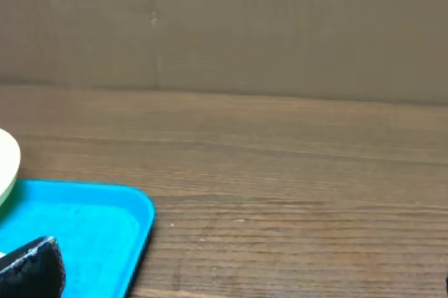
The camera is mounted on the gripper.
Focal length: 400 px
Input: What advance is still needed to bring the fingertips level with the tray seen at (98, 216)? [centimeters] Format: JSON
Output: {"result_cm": 22.2}
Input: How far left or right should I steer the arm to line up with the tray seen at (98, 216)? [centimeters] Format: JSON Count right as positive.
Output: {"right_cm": -14.3}
